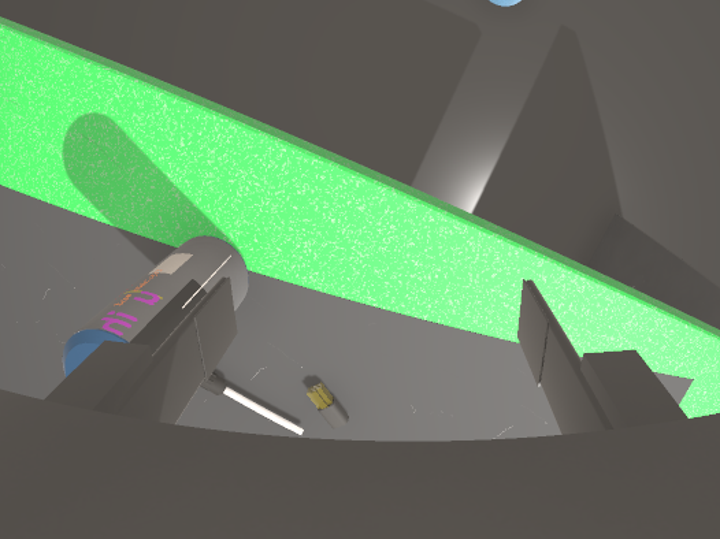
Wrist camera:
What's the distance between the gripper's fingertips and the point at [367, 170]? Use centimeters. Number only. 15.6
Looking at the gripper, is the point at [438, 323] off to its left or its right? right
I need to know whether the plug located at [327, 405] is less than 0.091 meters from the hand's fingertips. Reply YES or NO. NO
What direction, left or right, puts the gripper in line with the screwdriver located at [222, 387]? left
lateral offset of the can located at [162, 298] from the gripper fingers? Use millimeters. 102 left
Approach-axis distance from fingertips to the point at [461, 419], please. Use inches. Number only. 5.4
